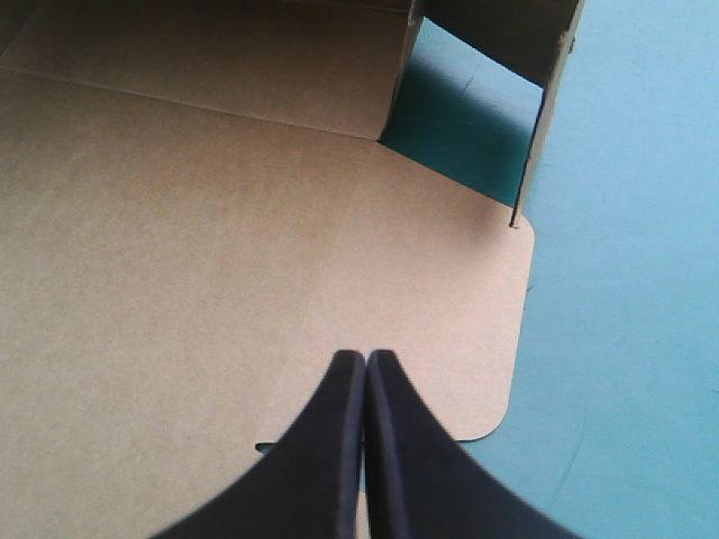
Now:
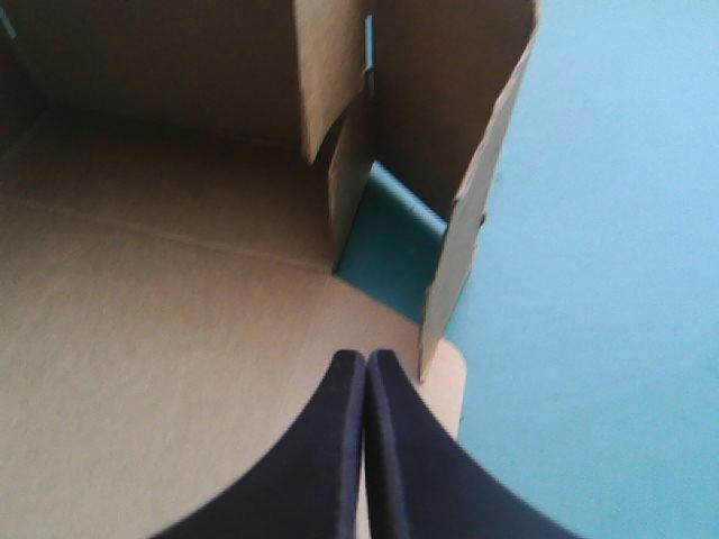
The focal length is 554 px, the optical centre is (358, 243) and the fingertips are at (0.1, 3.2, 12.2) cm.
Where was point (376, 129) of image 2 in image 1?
out of view
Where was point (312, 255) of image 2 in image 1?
[359, 122]
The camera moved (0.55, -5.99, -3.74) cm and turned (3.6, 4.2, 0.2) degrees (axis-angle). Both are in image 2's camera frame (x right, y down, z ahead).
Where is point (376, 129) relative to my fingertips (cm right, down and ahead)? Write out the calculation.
Same point in image 1: out of view, so can't triangulate
Estimated depth: about 36.9 cm
Right of the camera = (x - centre x) * depth / focal length = (376 - 358) * 36.9 / 554 = 1.2 cm
Down from the camera = (y - centre y) * depth / focal length = (129 - 243) * 36.9 / 554 = -7.6 cm
Offset = (right, down, depth) - fingertips = (1.2, -7.6, 36.9) - (0.1, 3.2, 12.2) = (1.1, -10.8, 24.7) cm
Between the fingers? no
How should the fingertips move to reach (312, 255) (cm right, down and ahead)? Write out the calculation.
Same point in image 1: (359, 122)
Lens distortion: small
Corrected for the turn = (359, 122) rotated by (-3.6, -4.2, -0.2) degrees = (318, 158)
Shift in y = 158 - 255 = -97 px
Pixels from centre = 158 - 243 = -85 px
Depth = (focal length * move down - pixels from centre * move ahead) / shift = (554 * (-5.99) - (-85) * (-3.74)) / (-97) = (-3318.46 - 317.9) / (-97) = -3636.36 / (-97) = 37.5 cm
Right of the camera = (x - centre x) * depth / focal length = (312 - 358) * 37.5 / 554 = -3.1 cm
Down from the camera = (y - centre y) * depth / focal length = (255 - 243) * 37.5 / 554 = 0.8 cm
Offset = (right, down, depth) - fingertips = (-3.1, 0.8, 37.5) - (0.1, 3.2, 12.2) = (-3.2, -2.4, 25.3) cm
Between the fingers? no
